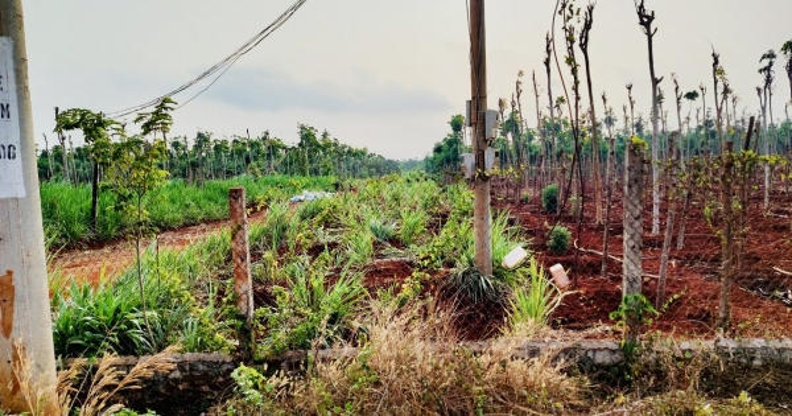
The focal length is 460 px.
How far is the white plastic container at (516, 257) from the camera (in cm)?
404.3
